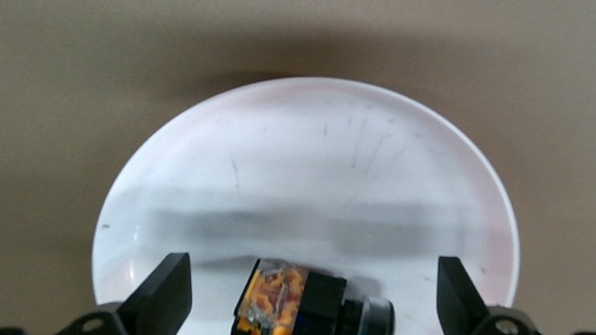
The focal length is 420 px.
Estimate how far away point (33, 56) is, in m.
0.17
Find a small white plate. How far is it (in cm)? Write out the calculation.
Position in the image: (337, 176)
Opposite edges: (98, 224), (515, 224)
Span in pixels = 515 - 98 = 417 px
Actual span ≈ 17.7 cm
Depth = focal length × actual span / span in pixels = 420 × 17.7 / 417 = 17.8 cm
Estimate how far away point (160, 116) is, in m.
0.18
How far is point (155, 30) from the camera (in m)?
0.17
